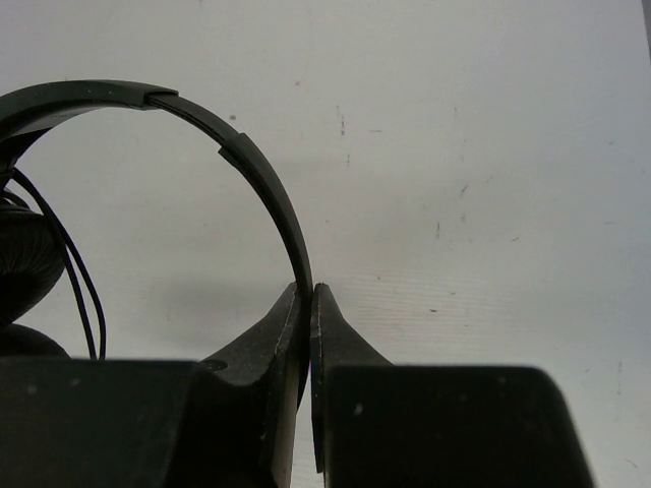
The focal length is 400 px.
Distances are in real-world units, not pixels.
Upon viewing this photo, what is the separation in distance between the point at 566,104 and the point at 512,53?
0.07 meters

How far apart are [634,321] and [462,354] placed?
13.3 cm

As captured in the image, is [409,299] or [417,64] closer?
[409,299]

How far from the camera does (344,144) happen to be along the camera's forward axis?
375 millimetres

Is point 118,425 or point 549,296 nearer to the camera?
point 118,425

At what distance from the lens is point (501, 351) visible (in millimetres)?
312

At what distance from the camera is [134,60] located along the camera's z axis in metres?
0.43

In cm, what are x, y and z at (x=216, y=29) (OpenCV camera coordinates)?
(-11.9, -24.0, 43.0)

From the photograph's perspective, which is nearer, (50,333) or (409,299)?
(409,299)

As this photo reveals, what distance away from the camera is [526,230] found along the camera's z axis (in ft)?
1.09

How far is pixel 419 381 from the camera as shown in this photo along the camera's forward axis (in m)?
0.03

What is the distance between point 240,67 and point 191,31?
0.08m

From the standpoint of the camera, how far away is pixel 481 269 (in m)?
0.33

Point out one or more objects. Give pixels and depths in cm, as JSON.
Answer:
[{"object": "earcup", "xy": [19, 266], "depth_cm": 14.9}, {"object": "thin headband", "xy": [209, 120], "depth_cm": 11.4}]

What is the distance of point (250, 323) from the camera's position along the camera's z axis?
1.129ft

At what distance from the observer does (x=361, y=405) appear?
0.03 meters

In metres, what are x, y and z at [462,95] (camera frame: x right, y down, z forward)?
(0.128, -0.146, 0.372)

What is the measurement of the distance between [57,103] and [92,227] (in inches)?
12.38
